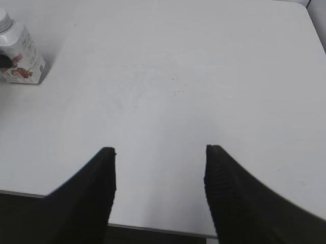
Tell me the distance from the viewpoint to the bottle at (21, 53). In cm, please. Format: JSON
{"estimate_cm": 38.6}
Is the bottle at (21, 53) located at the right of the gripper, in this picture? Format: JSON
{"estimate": false}
